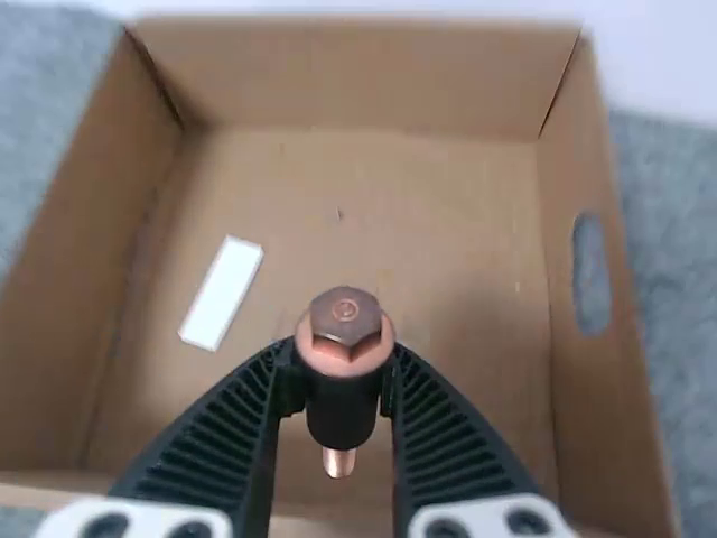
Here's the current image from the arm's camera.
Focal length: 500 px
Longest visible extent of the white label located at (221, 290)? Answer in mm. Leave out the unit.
52
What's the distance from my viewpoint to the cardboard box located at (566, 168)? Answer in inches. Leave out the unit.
8.5
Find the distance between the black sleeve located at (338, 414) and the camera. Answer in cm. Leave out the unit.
11.9
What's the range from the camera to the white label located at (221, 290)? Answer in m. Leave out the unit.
0.224
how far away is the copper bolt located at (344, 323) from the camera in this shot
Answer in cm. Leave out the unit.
10.9
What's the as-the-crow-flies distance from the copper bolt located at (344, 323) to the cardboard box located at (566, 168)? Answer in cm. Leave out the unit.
14.9
